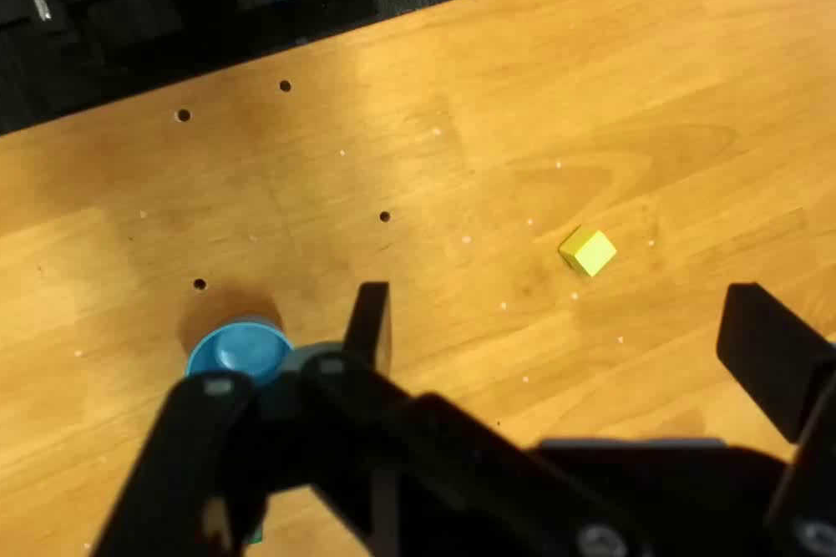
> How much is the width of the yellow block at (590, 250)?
about 4.3 centimetres
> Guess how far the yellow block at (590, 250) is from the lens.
about 55.9 centimetres
